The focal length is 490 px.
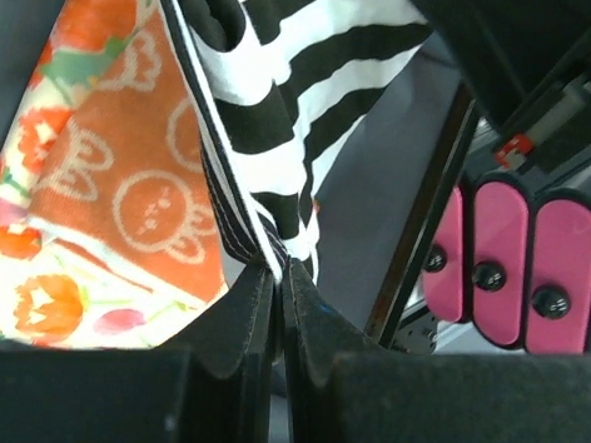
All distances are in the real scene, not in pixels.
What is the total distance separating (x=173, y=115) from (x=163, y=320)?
13.6 cm

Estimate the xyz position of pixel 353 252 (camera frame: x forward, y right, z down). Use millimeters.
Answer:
(369, 43, 23)

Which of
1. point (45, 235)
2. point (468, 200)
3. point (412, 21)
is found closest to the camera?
point (412, 21)

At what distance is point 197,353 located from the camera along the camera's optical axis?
0.08m

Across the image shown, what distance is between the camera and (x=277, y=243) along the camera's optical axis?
0.454 ft

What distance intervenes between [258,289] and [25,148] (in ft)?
0.67

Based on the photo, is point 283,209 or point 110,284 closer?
point 283,209

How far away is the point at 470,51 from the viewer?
8.05 inches

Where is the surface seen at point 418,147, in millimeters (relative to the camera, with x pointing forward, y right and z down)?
(349, 87, -53)

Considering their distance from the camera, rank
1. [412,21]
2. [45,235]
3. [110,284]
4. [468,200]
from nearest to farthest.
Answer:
1. [412,21]
2. [45,235]
3. [110,284]
4. [468,200]

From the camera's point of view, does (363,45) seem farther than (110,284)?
No

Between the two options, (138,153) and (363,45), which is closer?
(363,45)

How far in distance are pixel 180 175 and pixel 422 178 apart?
16.6cm

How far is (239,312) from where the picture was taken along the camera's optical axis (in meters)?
0.10

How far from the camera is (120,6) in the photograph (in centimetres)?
25.1

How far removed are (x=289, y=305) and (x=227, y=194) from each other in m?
0.04

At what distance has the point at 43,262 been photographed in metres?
0.27

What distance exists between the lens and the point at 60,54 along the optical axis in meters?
0.25

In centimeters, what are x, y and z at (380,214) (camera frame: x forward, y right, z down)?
(35.9, 6.1, -0.5)

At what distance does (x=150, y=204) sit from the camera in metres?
0.28

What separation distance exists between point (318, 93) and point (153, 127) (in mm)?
99

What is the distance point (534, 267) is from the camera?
1.431 ft

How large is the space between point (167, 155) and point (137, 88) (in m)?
0.04
